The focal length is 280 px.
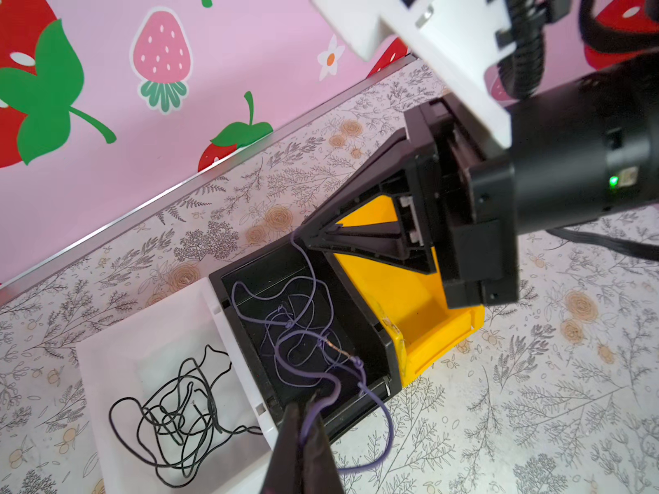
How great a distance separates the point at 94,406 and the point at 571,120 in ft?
1.09

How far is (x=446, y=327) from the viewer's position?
0.971 feet

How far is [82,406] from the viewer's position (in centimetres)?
25.6

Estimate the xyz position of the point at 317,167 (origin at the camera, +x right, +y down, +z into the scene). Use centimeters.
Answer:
(-2.1, -11.5, 43.3)

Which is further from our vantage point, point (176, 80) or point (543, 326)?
point (543, 326)

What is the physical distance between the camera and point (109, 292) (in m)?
0.31

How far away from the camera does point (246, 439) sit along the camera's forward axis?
0.26 meters

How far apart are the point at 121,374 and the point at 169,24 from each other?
1.095 feet

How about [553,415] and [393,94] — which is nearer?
[553,415]

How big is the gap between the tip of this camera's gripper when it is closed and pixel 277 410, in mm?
143

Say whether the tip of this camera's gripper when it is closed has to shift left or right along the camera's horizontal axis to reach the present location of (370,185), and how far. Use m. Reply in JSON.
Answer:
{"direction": "right", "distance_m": 0.028}

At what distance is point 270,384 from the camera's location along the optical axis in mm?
221

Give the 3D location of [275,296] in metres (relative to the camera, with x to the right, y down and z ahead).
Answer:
(-0.066, 0.056, 0.327)

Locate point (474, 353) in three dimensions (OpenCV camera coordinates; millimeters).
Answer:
(164, 115, 329)

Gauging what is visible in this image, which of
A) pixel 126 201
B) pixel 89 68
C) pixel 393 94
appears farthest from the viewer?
pixel 393 94

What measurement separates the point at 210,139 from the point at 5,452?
39.2 centimetres

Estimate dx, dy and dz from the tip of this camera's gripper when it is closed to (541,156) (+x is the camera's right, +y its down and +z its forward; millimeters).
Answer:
(88, -85, 19)

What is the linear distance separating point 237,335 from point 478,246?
0.20 meters

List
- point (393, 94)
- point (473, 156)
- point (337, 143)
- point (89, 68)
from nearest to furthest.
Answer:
point (473, 156)
point (89, 68)
point (337, 143)
point (393, 94)

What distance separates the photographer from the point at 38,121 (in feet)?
0.82

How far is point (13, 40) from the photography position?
0.21m

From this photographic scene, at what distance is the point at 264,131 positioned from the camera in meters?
0.46

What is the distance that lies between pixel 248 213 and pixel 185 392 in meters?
0.22

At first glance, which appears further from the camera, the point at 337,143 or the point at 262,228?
the point at 337,143

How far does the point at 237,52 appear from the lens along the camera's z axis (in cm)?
34.7

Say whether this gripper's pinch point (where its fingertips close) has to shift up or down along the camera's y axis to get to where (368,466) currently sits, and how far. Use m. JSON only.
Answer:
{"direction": "down", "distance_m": 0.143}

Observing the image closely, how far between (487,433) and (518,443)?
0.103ft
